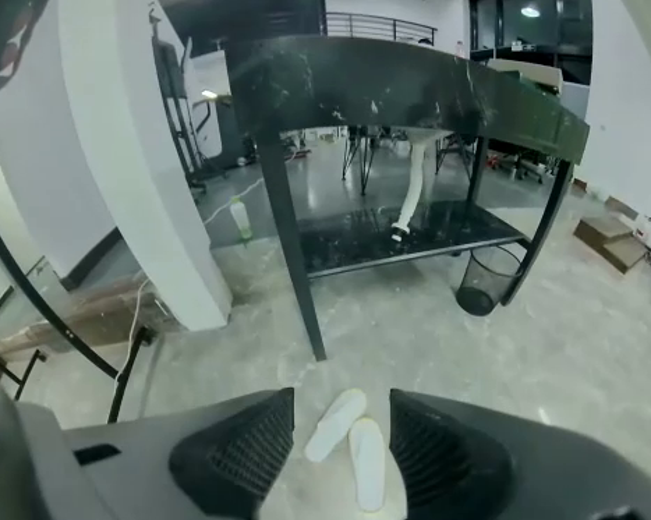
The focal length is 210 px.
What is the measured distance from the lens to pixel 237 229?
3.478 feet

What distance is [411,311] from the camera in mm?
888

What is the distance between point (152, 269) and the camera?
2.295 feet

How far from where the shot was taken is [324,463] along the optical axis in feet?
1.43

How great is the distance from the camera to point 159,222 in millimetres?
623

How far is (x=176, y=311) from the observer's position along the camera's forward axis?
821 millimetres

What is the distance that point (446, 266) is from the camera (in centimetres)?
114.2

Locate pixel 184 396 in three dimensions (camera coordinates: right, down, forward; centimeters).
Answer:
(-55.2, 50.1, 62.2)

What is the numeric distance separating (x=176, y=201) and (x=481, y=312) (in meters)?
1.36

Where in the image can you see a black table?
(396, 73)

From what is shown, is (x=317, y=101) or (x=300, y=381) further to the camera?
(x=300, y=381)

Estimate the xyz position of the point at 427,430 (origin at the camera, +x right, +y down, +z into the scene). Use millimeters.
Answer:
(42, 70, 65)

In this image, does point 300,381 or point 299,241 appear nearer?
point 299,241

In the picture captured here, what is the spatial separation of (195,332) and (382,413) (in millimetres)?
890

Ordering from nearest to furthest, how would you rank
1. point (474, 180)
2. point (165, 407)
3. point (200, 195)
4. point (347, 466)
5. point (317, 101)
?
point (317, 101) < point (347, 466) < point (165, 407) < point (474, 180) < point (200, 195)

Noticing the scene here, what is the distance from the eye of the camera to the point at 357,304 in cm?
95.6

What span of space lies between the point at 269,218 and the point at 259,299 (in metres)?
0.45

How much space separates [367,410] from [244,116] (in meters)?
0.79
